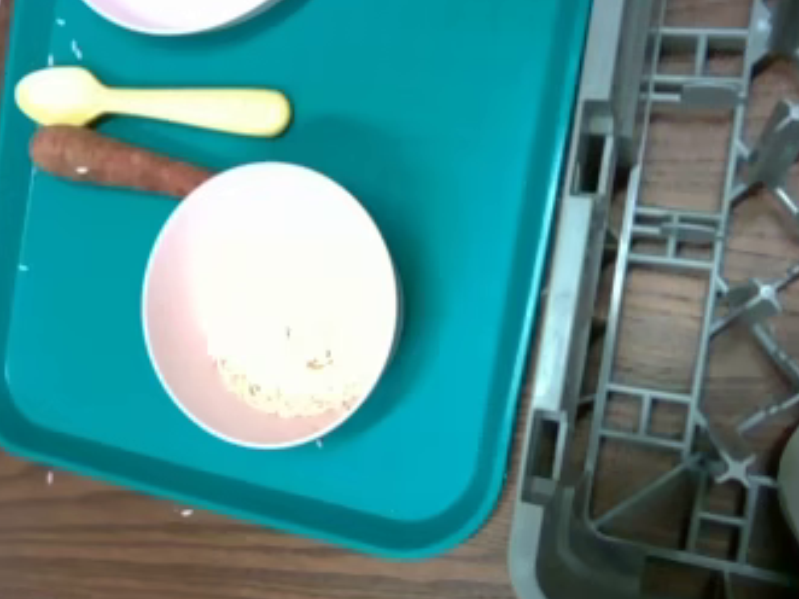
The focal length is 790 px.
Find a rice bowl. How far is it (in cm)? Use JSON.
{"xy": [269, 305], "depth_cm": 36.3}
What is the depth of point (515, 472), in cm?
34.4
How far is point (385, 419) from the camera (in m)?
0.36
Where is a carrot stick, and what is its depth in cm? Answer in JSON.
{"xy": [121, 160], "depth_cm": 38.2}
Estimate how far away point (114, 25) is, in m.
0.41
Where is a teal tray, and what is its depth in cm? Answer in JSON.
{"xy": [476, 218], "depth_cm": 34.7}
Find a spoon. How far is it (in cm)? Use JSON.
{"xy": [150, 102], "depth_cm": 38.8}
